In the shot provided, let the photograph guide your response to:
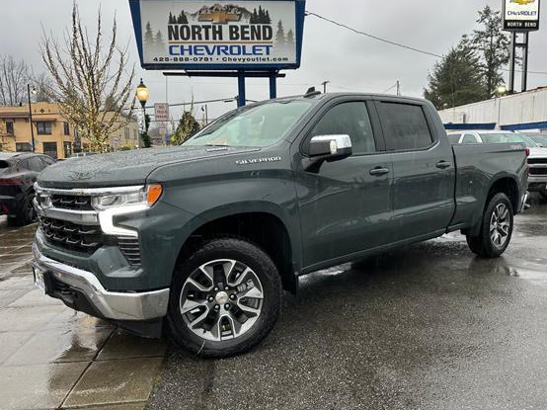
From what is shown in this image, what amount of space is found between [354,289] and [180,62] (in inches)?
528

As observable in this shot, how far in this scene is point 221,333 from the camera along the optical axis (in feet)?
10.9

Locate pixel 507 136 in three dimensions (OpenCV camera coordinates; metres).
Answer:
(6.10, -1.78, 11.99)

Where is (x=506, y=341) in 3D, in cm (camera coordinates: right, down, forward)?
(179, 105, 354)

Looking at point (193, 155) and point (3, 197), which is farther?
point (3, 197)

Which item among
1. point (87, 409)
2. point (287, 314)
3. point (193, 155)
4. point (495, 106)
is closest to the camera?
point (87, 409)

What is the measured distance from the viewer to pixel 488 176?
554cm

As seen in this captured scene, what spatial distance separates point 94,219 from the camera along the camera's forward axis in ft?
9.76

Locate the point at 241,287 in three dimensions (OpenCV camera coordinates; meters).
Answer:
(-0.23, 0.59, 3.34)

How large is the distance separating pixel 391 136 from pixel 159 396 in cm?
307

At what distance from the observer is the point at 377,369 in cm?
317

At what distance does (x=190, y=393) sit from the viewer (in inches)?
115

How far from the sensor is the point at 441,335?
12.0ft

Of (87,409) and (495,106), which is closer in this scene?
(87,409)

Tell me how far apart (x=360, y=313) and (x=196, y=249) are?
1777 millimetres

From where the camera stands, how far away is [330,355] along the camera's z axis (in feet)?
11.1

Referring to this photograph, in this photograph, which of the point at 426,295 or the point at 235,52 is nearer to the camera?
the point at 426,295

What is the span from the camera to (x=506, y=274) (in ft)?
17.4

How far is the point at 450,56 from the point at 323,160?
226ft

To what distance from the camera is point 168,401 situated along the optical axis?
112 inches

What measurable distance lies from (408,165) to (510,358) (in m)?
1.96

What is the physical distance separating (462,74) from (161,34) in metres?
56.7

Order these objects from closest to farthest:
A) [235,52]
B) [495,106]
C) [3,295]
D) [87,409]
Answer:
[87,409], [3,295], [235,52], [495,106]
